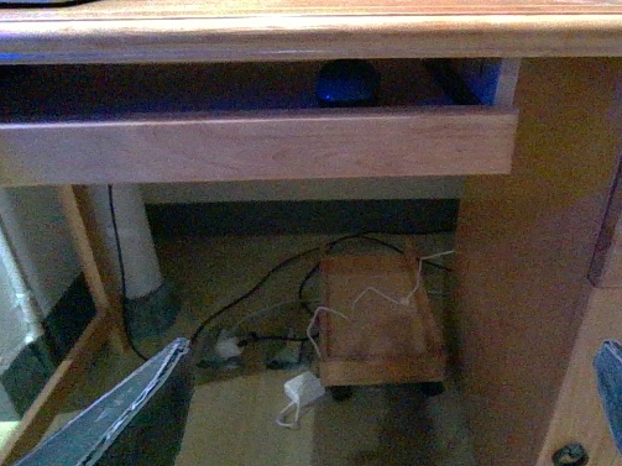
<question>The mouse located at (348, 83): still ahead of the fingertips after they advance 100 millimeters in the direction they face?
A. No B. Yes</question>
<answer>B</answer>
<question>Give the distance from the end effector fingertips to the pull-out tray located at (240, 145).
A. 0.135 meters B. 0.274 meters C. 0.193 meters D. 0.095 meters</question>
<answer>B</answer>
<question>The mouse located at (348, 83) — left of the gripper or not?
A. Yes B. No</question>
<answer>A</answer>
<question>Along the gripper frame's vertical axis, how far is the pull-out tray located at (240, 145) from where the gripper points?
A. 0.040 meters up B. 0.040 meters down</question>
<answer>B</answer>
